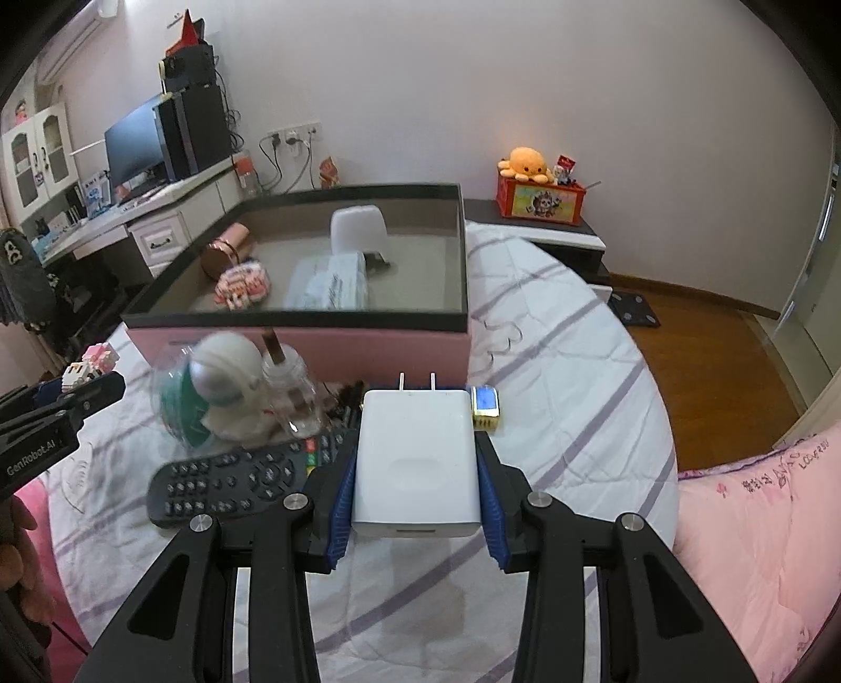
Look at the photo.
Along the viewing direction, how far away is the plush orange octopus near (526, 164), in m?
0.972 m

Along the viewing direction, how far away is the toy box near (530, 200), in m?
1.065 m

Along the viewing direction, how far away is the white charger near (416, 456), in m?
0.099 m

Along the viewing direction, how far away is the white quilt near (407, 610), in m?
0.115 m

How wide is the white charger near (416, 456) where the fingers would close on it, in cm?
3.8 cm

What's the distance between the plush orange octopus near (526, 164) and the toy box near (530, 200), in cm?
14.4 cm

